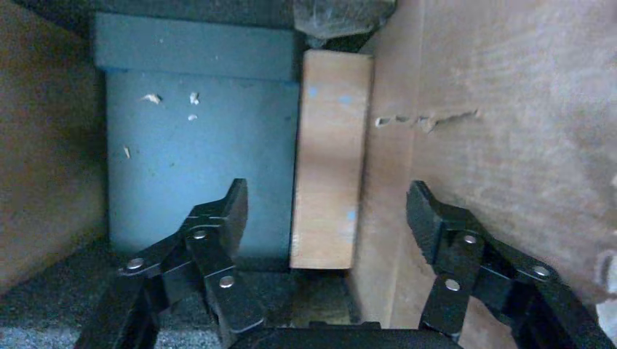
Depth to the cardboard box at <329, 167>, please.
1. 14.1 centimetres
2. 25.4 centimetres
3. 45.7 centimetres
2.
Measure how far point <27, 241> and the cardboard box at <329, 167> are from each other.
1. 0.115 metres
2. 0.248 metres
2.
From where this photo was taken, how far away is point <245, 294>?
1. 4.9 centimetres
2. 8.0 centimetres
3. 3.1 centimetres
2.
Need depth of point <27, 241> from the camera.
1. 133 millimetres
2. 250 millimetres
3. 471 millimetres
2.
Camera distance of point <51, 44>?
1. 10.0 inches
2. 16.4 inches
1.
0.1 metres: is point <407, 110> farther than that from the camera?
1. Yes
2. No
1.
